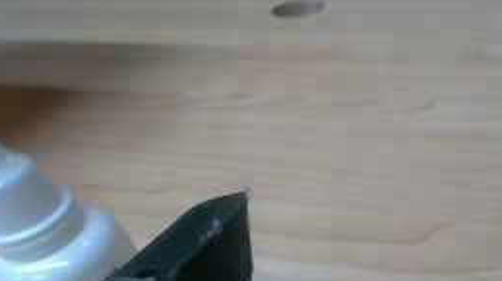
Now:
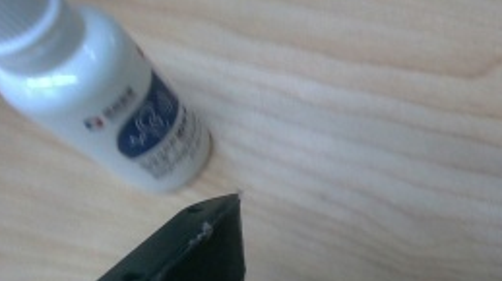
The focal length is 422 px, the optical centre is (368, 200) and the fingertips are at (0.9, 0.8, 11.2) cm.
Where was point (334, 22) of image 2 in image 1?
[294, 210]
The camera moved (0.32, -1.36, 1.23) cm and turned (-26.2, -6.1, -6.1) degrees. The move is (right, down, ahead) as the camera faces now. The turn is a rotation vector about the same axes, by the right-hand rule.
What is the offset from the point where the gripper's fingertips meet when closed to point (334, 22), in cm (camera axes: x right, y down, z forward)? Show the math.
In image 1: (294, 210)
Lens distortion: small
Corrected for the turn = (294, 210) rotated by (26.2, 6.1, 6.1) degrees = (345, 0)
Disparity in y = 0 - 22 = -22 px
Pixels from centre = 0 - 200 = -200 px
Depth = (focal length · move down - pixels from centre · move ahead) / disparity = (422 · (-1.36) - (-200) · 1.23) / (-22) = (-573.92 - (-246)) / (-22) = -327.92 / (-22) = 14.9 cm
Right of the camera = (x - centre x) · depth / focal length = (334 - 368) · 14.9 / 422 = -1.2 cm
Down from the camera = (y - centre y) · depth / focal length = (22 - 200) · 14.9 / 422 = -6.3 cm
Offset = (right, down, depth) - fingertips = (-1.2, -6.3, 14.9) - (0.9, 0.8, 11.2) = (-2.1, -7.1, 3.7) cm
Is that point where the fingertips would close? no
